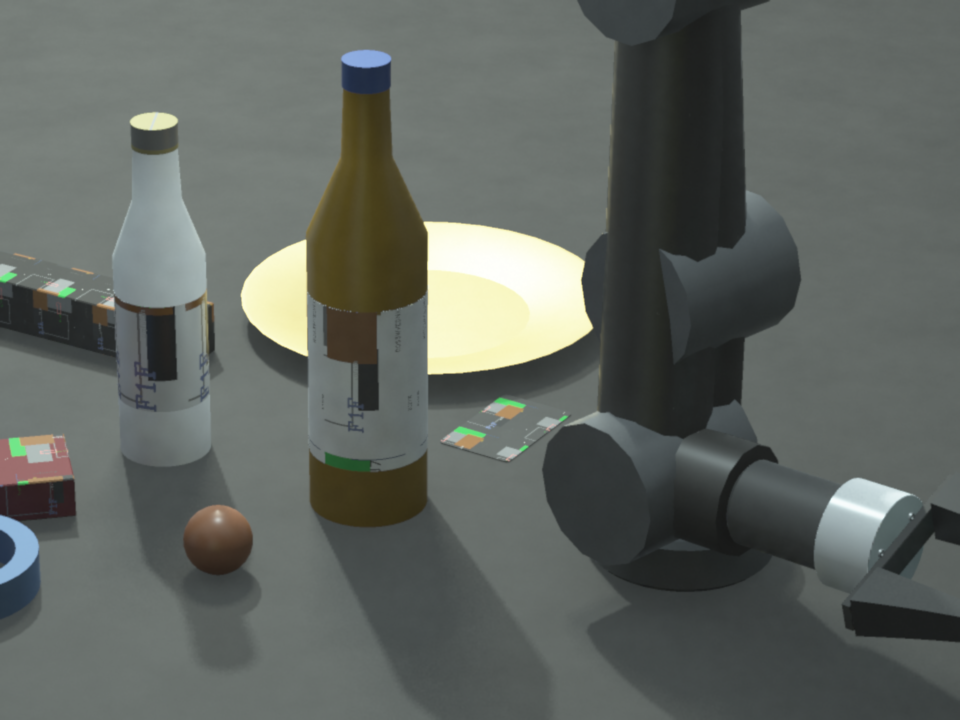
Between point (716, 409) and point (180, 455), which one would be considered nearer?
point (716, 409)

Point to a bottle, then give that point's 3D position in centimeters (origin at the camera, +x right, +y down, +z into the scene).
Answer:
(160, 309), at (-20.5, -3.2, 200.2)

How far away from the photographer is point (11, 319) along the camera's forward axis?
2.23 meters

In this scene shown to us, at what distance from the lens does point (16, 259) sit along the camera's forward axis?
2.26 m

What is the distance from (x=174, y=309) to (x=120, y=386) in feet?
0.24

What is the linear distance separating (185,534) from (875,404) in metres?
0.52

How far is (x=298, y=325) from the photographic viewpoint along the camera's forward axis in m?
2.23

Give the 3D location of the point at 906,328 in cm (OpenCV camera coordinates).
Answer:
(30.8, -2.3, 225.7)

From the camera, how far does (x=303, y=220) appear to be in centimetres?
242.4

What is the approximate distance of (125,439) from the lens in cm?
205.8

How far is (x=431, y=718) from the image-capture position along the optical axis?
1.78m

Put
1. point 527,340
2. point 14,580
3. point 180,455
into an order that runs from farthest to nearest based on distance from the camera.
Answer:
point 527,340
point 180,455
point 14,580

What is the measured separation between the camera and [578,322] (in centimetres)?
222.4

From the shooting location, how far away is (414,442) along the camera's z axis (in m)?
1.97

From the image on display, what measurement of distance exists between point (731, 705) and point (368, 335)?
327mm

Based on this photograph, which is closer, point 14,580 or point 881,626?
point 881,626

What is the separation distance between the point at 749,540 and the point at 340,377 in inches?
11.12

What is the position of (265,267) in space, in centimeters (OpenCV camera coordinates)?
(-15.8, -6.8, 229.8)
